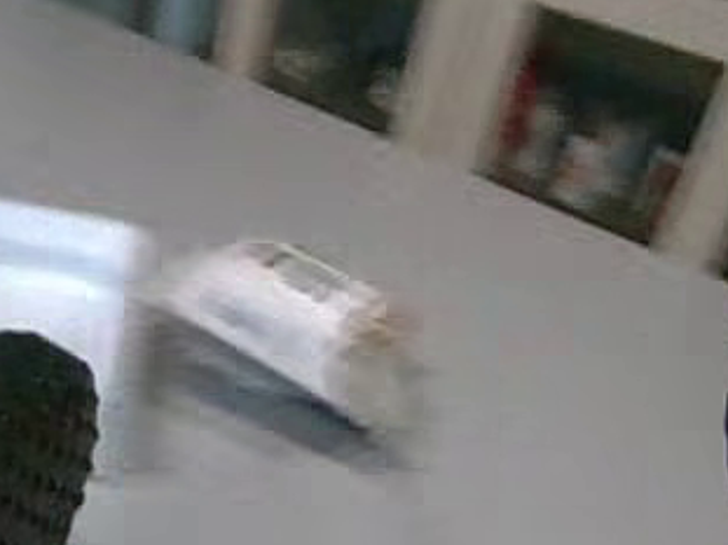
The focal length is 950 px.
How much distance separates the camera from the packet at (291, 321)? (in centimeters) Digits only.
Answer:
34.5
Compare the depth of the point at (246, 340) and the point at (612, 10); which is closer to the camera?
Answer:
point at (246, 340)
Check which of the point at (277, 433) and the point at (165, 536) is farther from the camera.
Answer:
point at (277, 433)
The packet at (291, 321) from the point at (132, 403), distance? (in centimeters) Digits only.
Answer:
7.2
Of the point at (371, 494) and the point at (153, 279), which lies nearer to the camera?
Answer:
point at (371, 494)
What's the range from the camera to the point at (132, 403)? (in centimeters) Digits only.
Answer:
36.0
What's the 3D distance the point at (612, 10) to the point at (277, 433)? (in centimeters) Digits only.
Answer:
79.5
